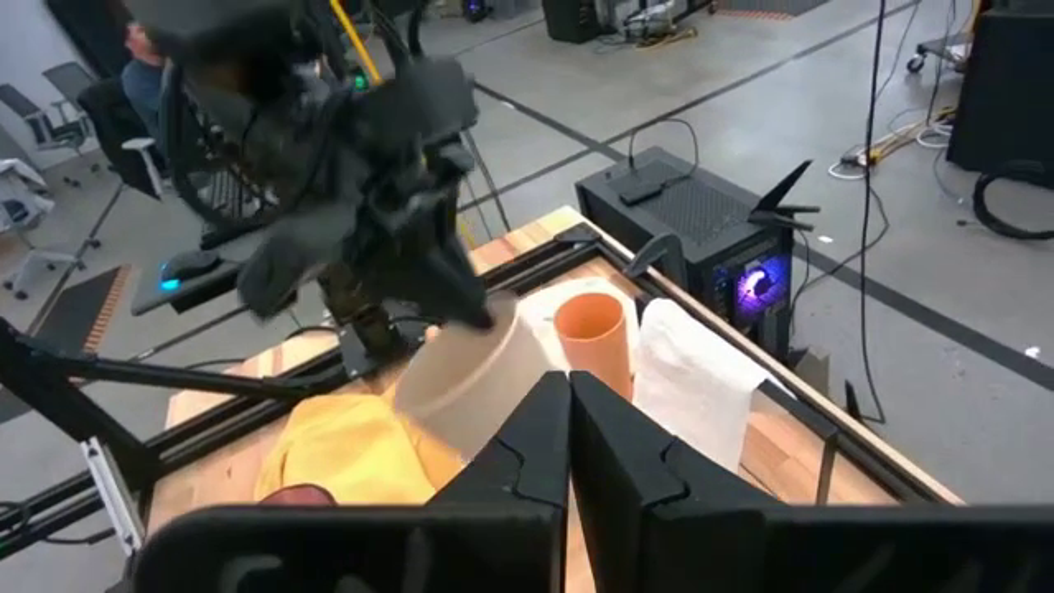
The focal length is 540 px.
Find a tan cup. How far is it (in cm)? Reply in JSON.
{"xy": [590, 315], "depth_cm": 60.4}
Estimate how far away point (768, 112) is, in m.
3.03
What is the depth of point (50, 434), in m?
2.44
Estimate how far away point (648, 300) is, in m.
0.73
